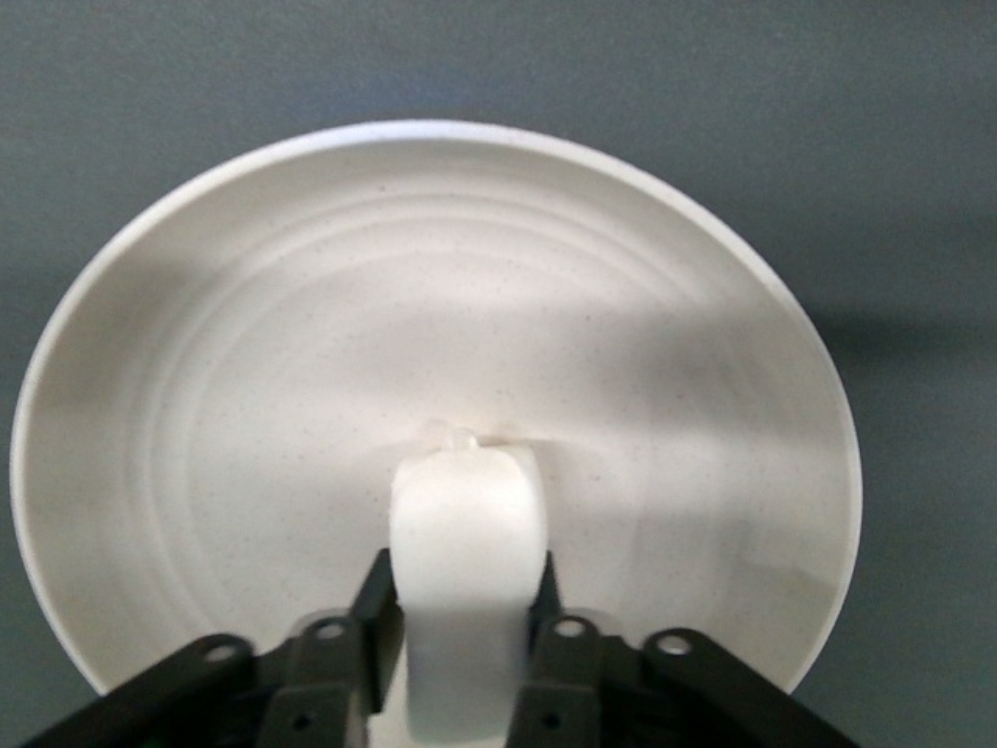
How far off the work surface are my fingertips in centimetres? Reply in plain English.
The tips are 1.6 cm up.
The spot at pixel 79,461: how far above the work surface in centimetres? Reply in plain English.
It's 1.7 cm up.
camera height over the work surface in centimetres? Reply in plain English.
The camera is at 14.7 cm.
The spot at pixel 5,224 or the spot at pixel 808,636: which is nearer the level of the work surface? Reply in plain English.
The spot at pixel 5,224 is lower.
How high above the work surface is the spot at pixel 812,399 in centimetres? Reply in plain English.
Its height is 1.8 cm.
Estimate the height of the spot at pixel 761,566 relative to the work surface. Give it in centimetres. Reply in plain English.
Its height is 1.8 cm.
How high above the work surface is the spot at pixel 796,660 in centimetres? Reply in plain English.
It's 3.3 cm up.
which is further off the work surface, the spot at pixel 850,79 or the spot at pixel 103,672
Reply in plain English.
It's the spot at pixel 103,672.
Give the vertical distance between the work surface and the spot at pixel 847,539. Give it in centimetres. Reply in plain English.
Its height is 2.8 cm.
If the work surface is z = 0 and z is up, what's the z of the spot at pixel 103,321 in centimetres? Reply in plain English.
Its height is 1.7 cm.
